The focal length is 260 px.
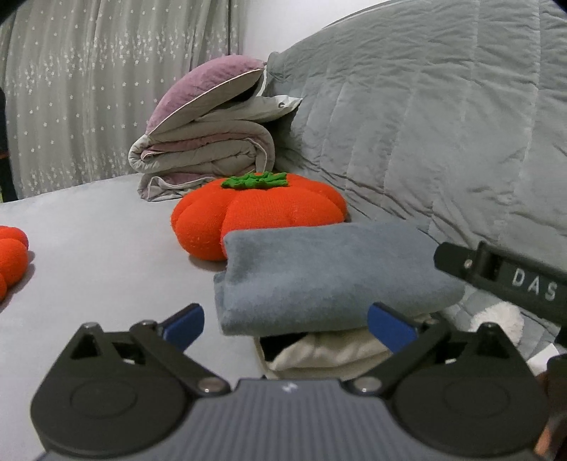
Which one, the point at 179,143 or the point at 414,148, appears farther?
the point at 179,143

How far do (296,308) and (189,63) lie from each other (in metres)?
2.401

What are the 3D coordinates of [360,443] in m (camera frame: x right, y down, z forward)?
(0.014, 0.039, 0.040)

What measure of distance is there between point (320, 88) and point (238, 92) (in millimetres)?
280

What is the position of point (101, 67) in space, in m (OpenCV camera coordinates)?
(-1.604, -1.503, 1.424)

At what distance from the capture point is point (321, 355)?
211 millimetres

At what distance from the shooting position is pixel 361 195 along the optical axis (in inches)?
24.00

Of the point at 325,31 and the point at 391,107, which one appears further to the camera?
the point at 325,31

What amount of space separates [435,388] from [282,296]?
158mm

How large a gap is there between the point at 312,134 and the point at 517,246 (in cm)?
68.5

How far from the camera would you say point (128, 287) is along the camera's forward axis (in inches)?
16.72

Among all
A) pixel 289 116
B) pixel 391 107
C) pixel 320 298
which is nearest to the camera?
pixel 320 298

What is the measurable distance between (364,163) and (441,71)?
0.293 meters

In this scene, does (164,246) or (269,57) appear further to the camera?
(269,57)

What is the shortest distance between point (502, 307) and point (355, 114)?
567mm

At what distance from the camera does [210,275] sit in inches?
18.55

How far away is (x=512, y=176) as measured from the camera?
0.276 m

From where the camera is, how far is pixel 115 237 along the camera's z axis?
1.943 ft

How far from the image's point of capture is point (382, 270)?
24.7cm

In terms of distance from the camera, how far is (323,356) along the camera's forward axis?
0.694ft

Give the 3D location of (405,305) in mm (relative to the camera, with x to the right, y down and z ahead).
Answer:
(107, 58, 226)

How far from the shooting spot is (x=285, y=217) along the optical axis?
1.462 feet

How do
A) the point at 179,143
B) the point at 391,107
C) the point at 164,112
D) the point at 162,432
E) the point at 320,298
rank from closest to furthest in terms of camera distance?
the point at 162,432
the point at 320,298
the point at 391,107
the point at 164,112
the point at 179,143
